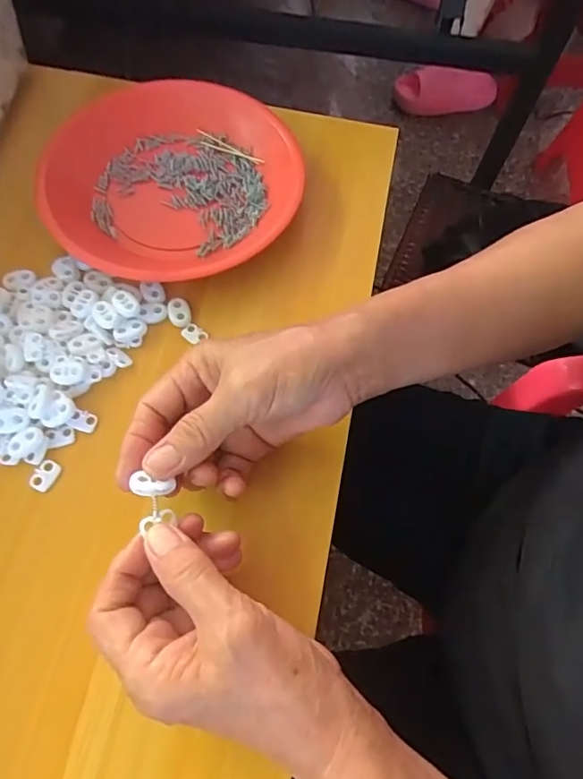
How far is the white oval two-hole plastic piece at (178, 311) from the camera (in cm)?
36.5
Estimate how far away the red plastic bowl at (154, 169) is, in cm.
40.0
